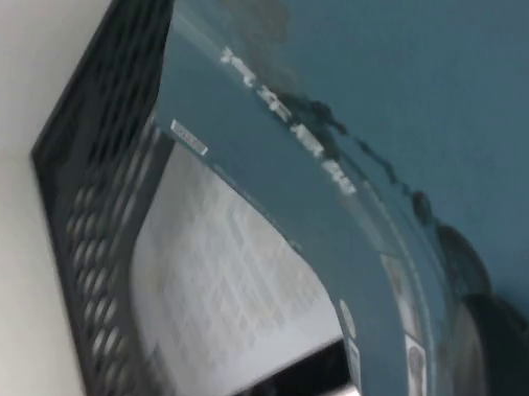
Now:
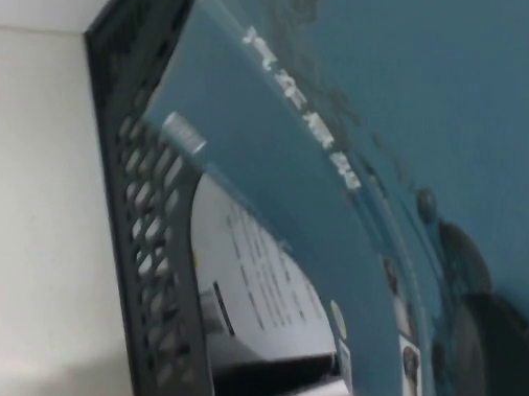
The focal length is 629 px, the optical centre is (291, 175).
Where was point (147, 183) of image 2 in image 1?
[95, 272]
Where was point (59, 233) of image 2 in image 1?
[21, 329]
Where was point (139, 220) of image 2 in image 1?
[90, 306]
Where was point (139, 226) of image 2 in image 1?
[91, 310]
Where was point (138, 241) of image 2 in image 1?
[89, 324]
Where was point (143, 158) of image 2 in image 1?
[90, 251]
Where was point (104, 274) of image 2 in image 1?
[63, 360]
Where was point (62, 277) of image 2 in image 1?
[27, 366]
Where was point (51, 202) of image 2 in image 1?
[13, 303]
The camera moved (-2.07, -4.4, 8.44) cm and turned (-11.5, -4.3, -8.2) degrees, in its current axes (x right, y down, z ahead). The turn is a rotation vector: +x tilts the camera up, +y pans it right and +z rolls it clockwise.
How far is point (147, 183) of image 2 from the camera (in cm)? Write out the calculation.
In image 1: (95, 272)
Lens distortion: small
With the camera's turn undone = (95, 272) rotated by (11.5, 4.3, 8.2) degrees = (144, 120)
Disparity in y = 120 - 183 = -63 px
Pixels from centre = 120 - 175 = -55 px
Depth = (focal length * move down - pixels from centre * move ahead) / disparity = (629 * (-4.4) - (-55) * 8.44) / (-63) = (-2767.6 - (-464.2)) / (-63) = -2303.4 / (-63) = 36.6 cm
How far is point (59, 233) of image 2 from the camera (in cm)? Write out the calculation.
In image 1: (21, 329)
Lens distortion: small
With the camera's turn undone = (21, 329) rotated by (11.5, 4.3, 8.2) degrees = (71, 163)
Disparity in y = 163 - 233 = -70 px
Pixels from centre = 163 - 175 = -12 px
Depth = (focal length * move down - pixels from centre * move ahead) / disparity = (629 * (-4.4) - (-12) * 8.44) / (-70) = (-2767.6 - (-101.28)) / (-70) = -2666.32 / (-70) = 38.1 cm
